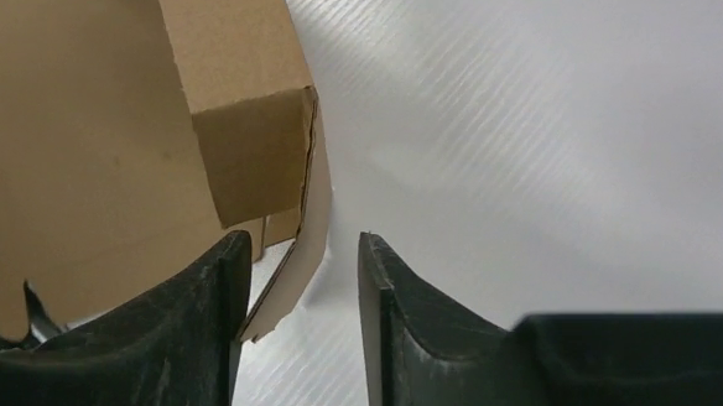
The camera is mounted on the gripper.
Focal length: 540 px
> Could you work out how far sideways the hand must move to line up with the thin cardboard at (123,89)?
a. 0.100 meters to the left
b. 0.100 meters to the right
a
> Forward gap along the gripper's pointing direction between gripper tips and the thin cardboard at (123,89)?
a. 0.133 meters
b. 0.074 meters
a
